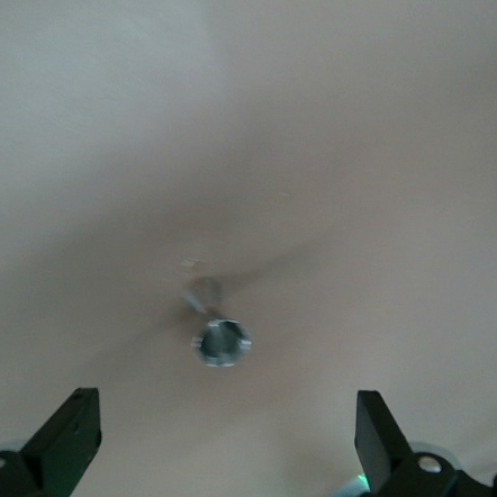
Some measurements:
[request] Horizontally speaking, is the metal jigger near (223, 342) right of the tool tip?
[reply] No.
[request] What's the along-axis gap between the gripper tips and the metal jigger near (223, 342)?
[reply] 24.8 cm.
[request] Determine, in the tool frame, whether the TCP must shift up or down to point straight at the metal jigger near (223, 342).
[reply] Down.
